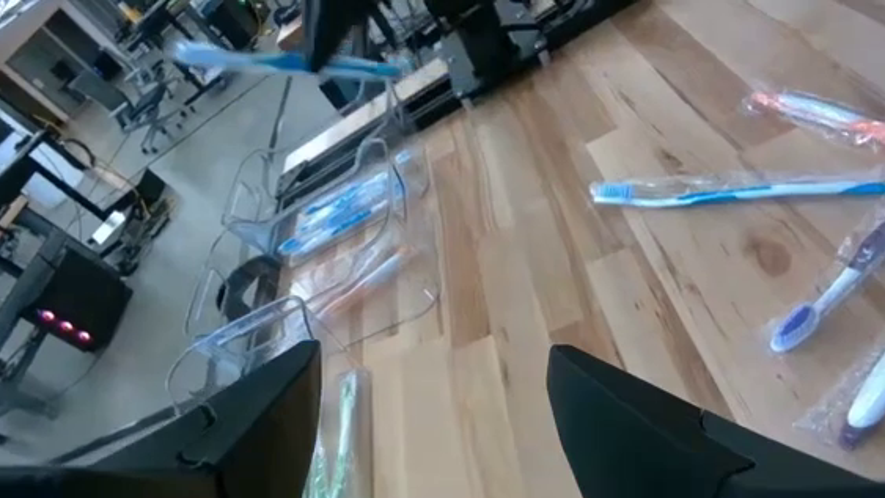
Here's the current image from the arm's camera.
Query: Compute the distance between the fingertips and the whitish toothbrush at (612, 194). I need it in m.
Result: 0.388 m
